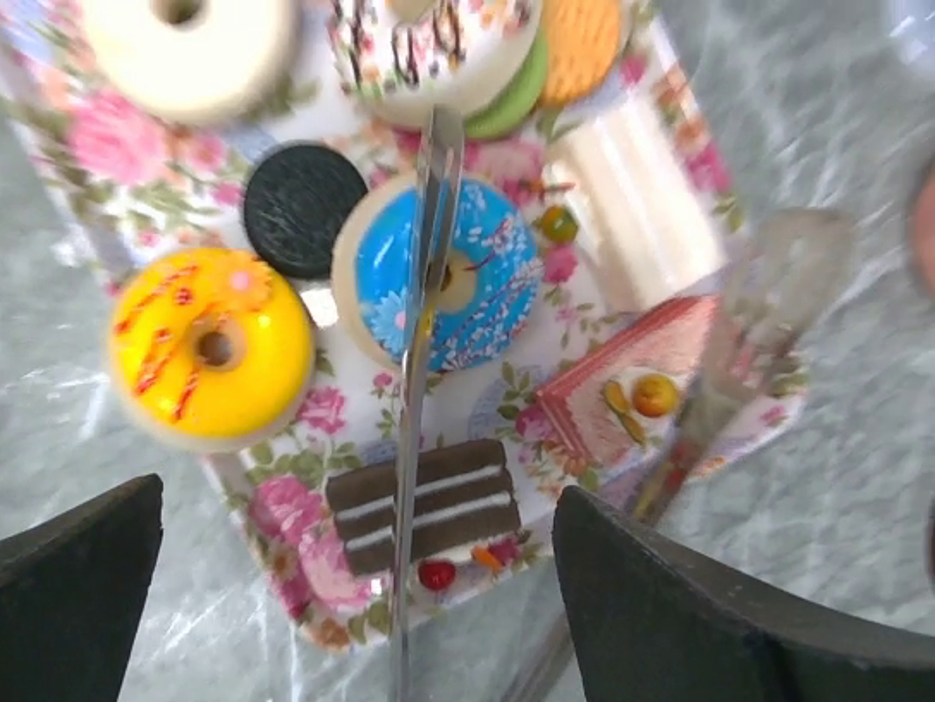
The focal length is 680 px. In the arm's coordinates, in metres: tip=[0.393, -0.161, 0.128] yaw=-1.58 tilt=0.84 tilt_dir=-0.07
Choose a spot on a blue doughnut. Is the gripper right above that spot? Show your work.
Blue doughnut: at (494, 236)
Going straight down, the gripper lands at: (349, 452)
Error right in the image ≈ 0.045 m
Error up in the image ≈ 0.074 m
Image right, in the arm's axes = (cos(yaw), sin(yaw)) = (cos(-1.58), sin(-1.58)) = (-0.009, -1.000)
Image up, in the arm's axes = (-sin(yaw), cos(yaw)) = (1.000, -0.009)
Move = error right · image right + error up · image up = 0.045 · (-0.009, -1.000) + 0.074 · (1.000, -0.009) = (0.074, -0.046) m
New position = tip + move = (0.393, -0.161) + (0.074, -0.046) = (0.467, -0.207) m
Length of the move = √(0.074² + (-0.046)²) = 0.087 m
Lined up (within 0.02 m)? 0.087 ≥ 0.02, so no
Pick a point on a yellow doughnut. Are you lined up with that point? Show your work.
Yellow doughnut: at (210, 348)
Going straight down, the gripper lands at: (349, 452)
Error right in the image ≈ -0.049 m
Error up in the image ≈ 0.038 m
Image right, in the arm's axes = (cos(yaw), sin(yaw)) = (cos(-1.58), sin(-1.58)) = (-0.009, -1.000)
Image up, in the arm's axes = (-sin(yaw), cos(yaw)) = (1.000, -0.009)
Move = error right · image right + error up · image up = -0.049 · (-0.009, -1.000) + 0.038 · (1.000, -0.009) = (0.038, 0.049) m
New position = tip + move = (0.393, -0.161) + (0.038, 0.049) = (0.431, -0.112) m
Length of the move = √(0.038² + 0.049²) = 0.062 m
Lined up (within 0.02 m)? 0.062 ≥ 0.02, so no
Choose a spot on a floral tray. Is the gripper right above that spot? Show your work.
Floral tray: at (141, 188)
Going straight down, the gripper lands at: (349, 452)
Error right in the image ≈ -0.077 m
Error up in the image ≈ 0.096 m
Image right, in the arm's axes = (cos(yaw), sin(yaw)) = (cos(-1.58), sin(-1.58)) = (-0.009, -1.000)
Image up, in the arm's axes = (-sin(yaw), cos(yaw)) = (1.000, -0.009)
Move = error right · image right + error up · image up = -0.077 · (-0.009, -1.000) + 0.096 · (1.000, -0.009) = (0.097, 0.076) m
New position = tip + move = (0.393, -0.161) + (0.097, 0.076) = (0.490, -0.085) m
Length of the move = √(0.097² + 0.076²) = 0.123 m
Lined up (within 0.02 m)? 0.123 ≥ 0.02, so no
